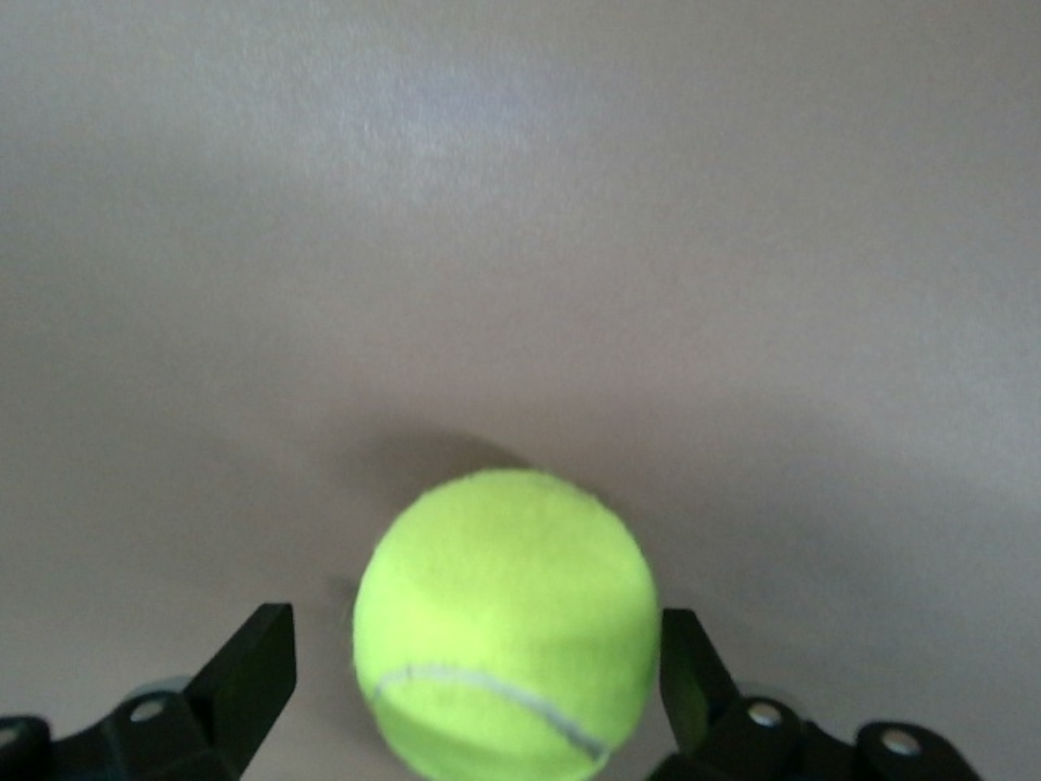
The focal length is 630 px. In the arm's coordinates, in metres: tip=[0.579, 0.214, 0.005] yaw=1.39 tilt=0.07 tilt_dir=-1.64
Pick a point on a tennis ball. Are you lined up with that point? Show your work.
Tennis ball: pixel (506, 622)
Spot straight below the gripper: (483, 622)
Gap right in the image ≈ 0.010 m
Gap up in the image ≈ 0.021 m
Image right, in the arm's axes = (cos(yaw), sin(yaw)) = (cos(1.39), sin(1.39)) = (0.180, 0.984)
Image up, in the arm's axes = (-sin(yaw), cos(yaw)) = (-0.984, 0.180)
Move = gap right × image right + gap up × image up = 0.010 × (0.180, 0.984) + 0.021 × (-0.984, 0.180) = (-0.019, 0.014) m
Goal = tip + move = (0.579, 0.214) + (-0.019, 0.014) = (0.560, 0.228) m
Length of the move = √((-0.019)² + 0.014²) = 0.024 m
Lined up (within 0.02 m)? 0.024 ≥ 0.02, so no
